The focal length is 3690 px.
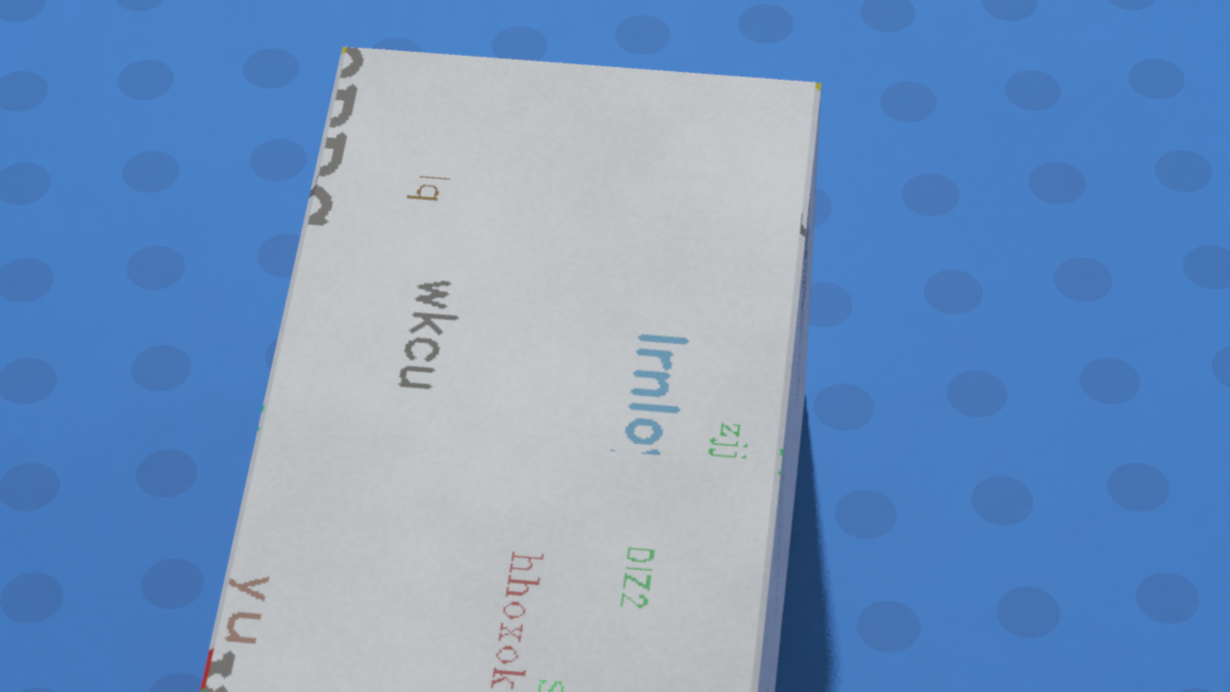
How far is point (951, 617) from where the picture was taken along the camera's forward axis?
548 millimetres

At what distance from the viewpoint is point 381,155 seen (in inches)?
20.18

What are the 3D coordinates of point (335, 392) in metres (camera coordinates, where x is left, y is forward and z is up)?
(0.037, 0.486, -0.006)

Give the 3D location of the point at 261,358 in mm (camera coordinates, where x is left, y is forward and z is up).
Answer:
(56, 580, -2)

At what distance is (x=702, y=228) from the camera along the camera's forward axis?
1.652ft

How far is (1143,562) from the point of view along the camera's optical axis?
0.554 meters

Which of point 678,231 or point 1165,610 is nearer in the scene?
point 678,231

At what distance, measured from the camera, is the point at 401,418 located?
1.583ft

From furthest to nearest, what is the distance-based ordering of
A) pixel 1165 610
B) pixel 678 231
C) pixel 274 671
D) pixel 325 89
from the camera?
pixel 325 89, pixel 1165 610, pixel 678 231, pixel 274 671

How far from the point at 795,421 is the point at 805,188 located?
3.9cm

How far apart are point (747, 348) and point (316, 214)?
6.3 cm

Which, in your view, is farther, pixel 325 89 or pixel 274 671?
pixel 325 89

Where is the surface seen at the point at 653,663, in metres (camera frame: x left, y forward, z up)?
(-0.005, 0.458, -0.039)

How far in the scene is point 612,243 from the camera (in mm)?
502

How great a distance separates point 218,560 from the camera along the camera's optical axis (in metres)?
0.555

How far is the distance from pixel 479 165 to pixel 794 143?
44mm

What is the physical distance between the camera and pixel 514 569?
0.467m

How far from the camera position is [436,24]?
2.057 feet

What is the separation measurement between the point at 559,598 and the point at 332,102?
0.303 feet

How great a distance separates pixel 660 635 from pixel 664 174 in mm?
78

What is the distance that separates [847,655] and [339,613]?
0.350 feet

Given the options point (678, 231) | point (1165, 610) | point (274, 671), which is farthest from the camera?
point (1165, 610)

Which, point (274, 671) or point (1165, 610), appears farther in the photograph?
point (1165, 610)
